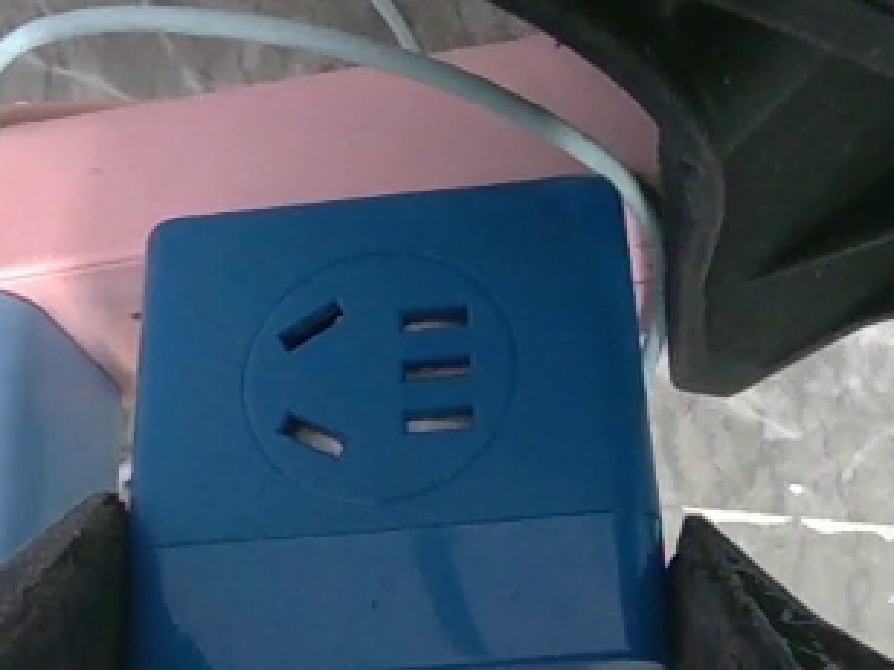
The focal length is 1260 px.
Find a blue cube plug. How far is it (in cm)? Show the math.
Location: (390, 451)
Endpoints: (132, 473), (651, 458)
Size in the image = sqrt((651 - 132)^2 + (473 - 458)^2) = 519 px
True size ≈ 5.7 cm
Depth = focal length * true size / size in the image = 1260 * 5.7 / 519 = 13.8 cm
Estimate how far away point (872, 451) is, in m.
0.279
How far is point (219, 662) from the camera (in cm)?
13.0
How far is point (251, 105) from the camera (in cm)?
16.4
